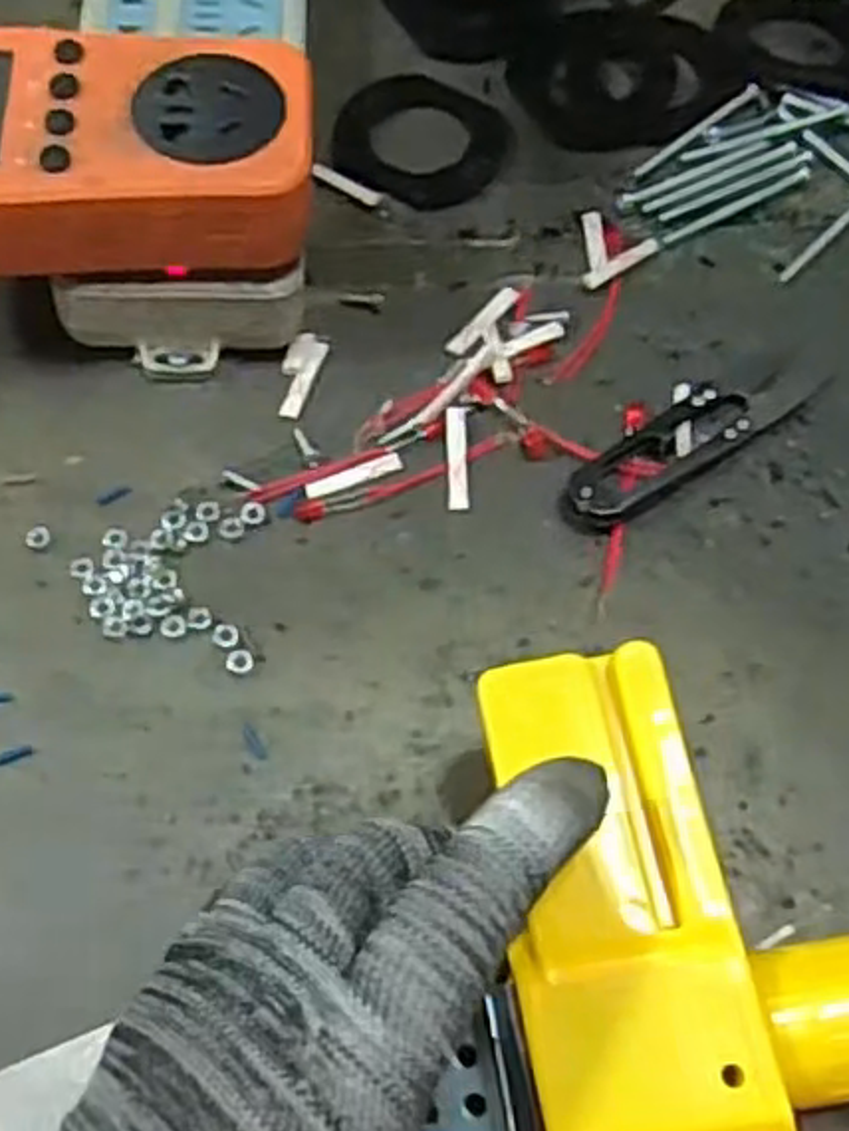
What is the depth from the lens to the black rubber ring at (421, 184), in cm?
40.3
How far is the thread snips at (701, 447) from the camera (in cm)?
34.4
